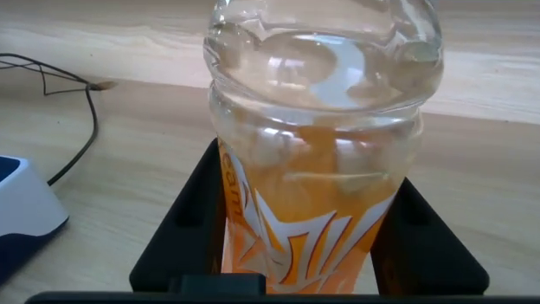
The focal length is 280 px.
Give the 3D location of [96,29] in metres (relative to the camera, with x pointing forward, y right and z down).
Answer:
(0.520, -0.319, -0.224)

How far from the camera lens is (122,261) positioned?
216 millimetres

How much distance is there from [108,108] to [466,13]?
0.516 m

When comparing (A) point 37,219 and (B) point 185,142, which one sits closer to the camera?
(A) point 37,219

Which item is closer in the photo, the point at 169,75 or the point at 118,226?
the point at 118,226

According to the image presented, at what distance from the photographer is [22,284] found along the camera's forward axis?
8.04 inches

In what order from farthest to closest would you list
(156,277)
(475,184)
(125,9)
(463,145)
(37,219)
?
(125,9)
(463,145)
(475,184)
(37,219)
(156,277)

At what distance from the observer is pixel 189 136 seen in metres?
0.367

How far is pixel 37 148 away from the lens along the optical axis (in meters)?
0.360

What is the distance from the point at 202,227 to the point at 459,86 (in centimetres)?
41.5

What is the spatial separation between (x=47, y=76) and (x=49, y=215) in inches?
18.89

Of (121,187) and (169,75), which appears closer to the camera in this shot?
(121,187)

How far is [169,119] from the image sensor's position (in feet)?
1.345

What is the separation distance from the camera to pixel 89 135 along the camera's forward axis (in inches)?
15.07

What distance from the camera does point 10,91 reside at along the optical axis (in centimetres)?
52.8

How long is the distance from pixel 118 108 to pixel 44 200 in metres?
0.256

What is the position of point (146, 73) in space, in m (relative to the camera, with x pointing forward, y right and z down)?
(0.532, -0.231, -0.148)

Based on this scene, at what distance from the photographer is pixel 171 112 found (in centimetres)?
42.9

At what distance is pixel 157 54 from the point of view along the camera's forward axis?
0.501m

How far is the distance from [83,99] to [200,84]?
202mm

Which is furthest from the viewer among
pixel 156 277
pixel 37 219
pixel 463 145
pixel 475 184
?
pixel 463 145

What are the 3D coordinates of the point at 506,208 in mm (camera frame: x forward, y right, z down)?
(246, 207, 49)
